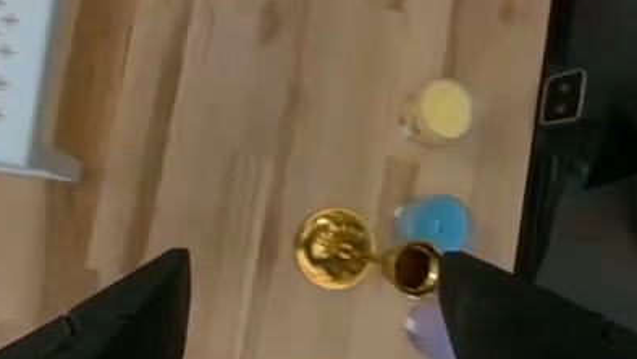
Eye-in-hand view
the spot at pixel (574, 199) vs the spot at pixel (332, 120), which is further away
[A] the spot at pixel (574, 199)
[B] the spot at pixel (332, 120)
[A] the spot at pixel (574, 199)
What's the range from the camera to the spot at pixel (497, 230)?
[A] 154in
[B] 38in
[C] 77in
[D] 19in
[D] 19in
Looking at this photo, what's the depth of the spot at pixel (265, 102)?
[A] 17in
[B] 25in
[A] 17in
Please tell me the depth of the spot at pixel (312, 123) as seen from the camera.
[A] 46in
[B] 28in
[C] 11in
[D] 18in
[D] 18in
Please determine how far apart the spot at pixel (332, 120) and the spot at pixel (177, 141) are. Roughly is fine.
5in
